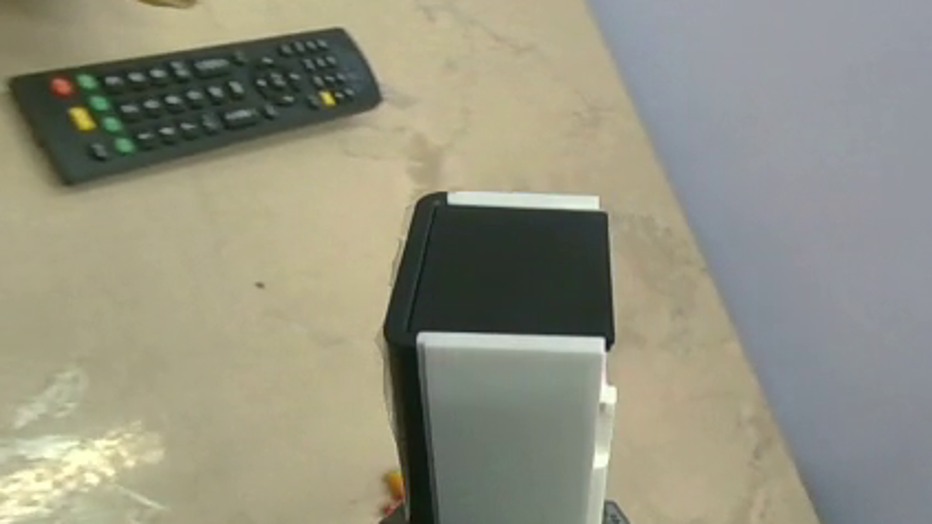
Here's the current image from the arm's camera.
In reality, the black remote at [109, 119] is 4.9 centimeters wide.
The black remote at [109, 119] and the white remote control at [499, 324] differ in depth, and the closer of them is the white remote control.
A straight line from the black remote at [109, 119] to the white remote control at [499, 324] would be 34.6 centimeters long.
